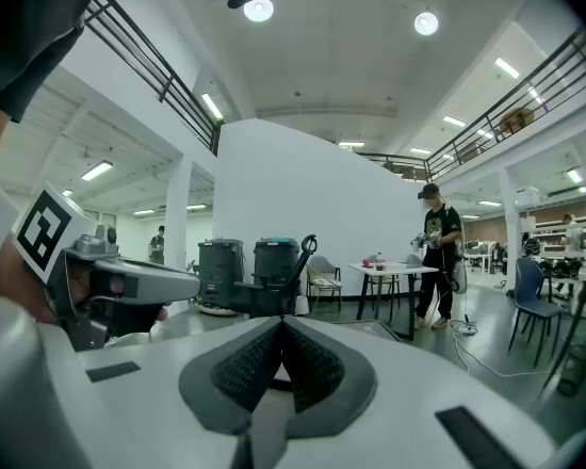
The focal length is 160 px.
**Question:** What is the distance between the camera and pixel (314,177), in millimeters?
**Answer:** 2737 mm

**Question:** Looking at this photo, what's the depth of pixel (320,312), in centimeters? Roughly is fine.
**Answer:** 214 cm

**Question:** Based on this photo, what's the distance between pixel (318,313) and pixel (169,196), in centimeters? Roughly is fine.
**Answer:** 269 cm

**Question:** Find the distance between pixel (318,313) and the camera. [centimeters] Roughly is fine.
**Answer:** 210 cm

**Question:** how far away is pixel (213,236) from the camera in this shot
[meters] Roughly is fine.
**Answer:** 2.73 m

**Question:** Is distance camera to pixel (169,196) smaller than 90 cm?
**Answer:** no

